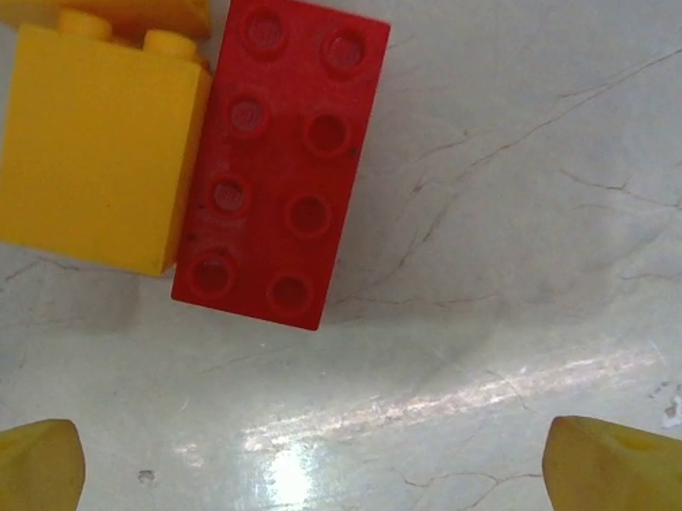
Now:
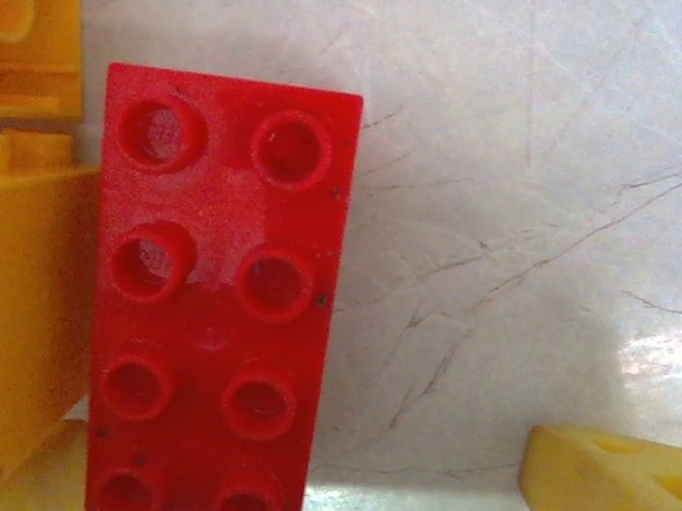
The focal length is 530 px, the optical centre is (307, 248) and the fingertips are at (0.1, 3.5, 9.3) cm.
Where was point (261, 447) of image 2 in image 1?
[306, 244]
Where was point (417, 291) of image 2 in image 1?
[420, 164]
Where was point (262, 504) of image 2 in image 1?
[302, 285]
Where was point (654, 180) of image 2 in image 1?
[578, 92]
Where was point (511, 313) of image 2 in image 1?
[484, 183]
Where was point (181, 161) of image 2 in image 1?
[273, 54]
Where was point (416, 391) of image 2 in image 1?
[418, 239]
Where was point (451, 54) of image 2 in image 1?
[446, 2]
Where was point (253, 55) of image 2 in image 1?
out of view
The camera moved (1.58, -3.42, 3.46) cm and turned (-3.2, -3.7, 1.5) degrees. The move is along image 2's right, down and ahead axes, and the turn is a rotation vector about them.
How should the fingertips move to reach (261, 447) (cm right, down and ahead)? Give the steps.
Same point in image 1: (306, 244)
Lens distortion: small
With the camera's turn undone = (306, 244) rotated by (3.2, 3.7, -1.5) degrees = (340, 214)
Disparity in y = 214 - 447 = -233 px
Pixels from centre = 214 - 248 = -34 px
Depth = (focal length * move down - pixels from centre * move ahead) / disparity = (530 * (-3.42) - (-34) * 3.46) / (-233) = (-1812.6 - (-117.64)) / (-233) = -1694.96 / (-233) = 7.3 cm
Right of the camera = (x - centre x) * depth / focal length = (261 - 307) * 7.3 / 530 = -0.6 cm
Down from the camera = (y - centre y) * depth / focal length = (447 - 248) * 7.3 / 530 = 2.7 cm
From the fingertips = (right, down, depth) - fingertips = (-0.6, 2.7, 7.3) - (0.1, 3.5, 9.3) = (-0.7, -0.8, -2.0) cm
Would closing now pinch that exact spot? maybe
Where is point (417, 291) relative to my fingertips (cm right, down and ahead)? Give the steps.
Same point in image 1: (420, 164)
Lens distortion: small
With the camera's turn undone = (420, 164) rotated by (3.2, 3.7, -1.5) degrees = (455, 128)
Disparity in y = 128 - 291 = -163 px
Pixels from centre = 128 - 248 = -120 px
Depth = (focal length * move down - pixels from centre * move ahead) / disparity = (530 * (-3.42) - (-120) * 3.46) / (-163) = (-1812.6 - (-415.2)) / (-163) = -1397.4 / (-163) = 8.6 cm
Right of the camera = (x - centre x) * depth / focal length = (417 - 307) * 8.6 / 530 = 1.8 cm
Down from the camera = (y - centre y) * depth / focal length = (291 - 248) * 8.6 / 530 = 0.7 cm
From the fingertips = (right, down, depth) - fingertips = (1.8, 0.7, 8.6) - (0.1, 3.5, 9.3) = (1.7, -2.8, -0.7) cm
Would closing now pinch that exact spot? no
